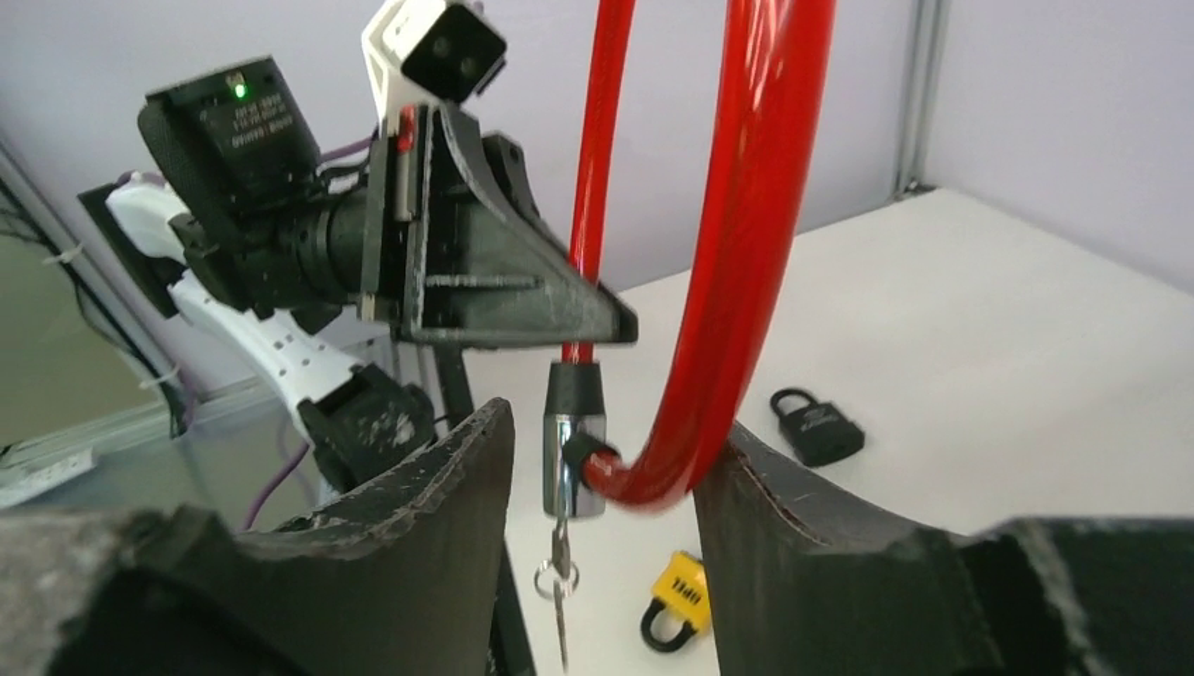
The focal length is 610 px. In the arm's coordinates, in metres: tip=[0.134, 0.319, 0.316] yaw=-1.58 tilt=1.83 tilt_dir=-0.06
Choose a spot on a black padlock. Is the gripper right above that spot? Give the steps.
Black padlock: at (818, 430)
Going straight down, the gripper lands: below the image
Offset right in the image ≈ 0.131 m
Offset up in the image ≈ 0.252 m
Image right, in the arm's axes = (cos(yaw), sin(yaw)) = (cos(-1.58), sin(-1.58)) = (-0.009, -1.000)
Image up, in the arm's axes = (-sin(yaw), cos(yaw)) = (1.000, -0.009)
Move = offset right * image right + offset up * image up = 0.131 * (-0.009, -1.000) + 0.252 * (1.000, -0.009) = (0.251, -0.133) m
New position = tip + move = (0.134, 0.319) + (0.251, -0.133) = (0.385, 0.186) m
Distance to move = sqrt(0.251^2 + (-0.133)^2) = 0.284 m
Lined up (within 0.02 m)? 0.284 >= 0.02, so no
